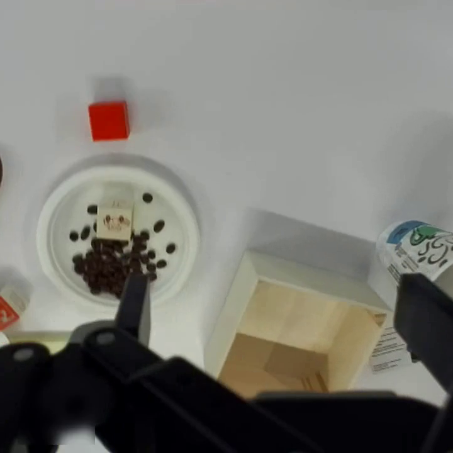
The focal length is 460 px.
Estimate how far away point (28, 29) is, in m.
0.393
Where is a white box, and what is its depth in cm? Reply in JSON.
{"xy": [299, 328], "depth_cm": 48.8}
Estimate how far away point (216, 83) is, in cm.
40.9
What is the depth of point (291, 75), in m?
0.408
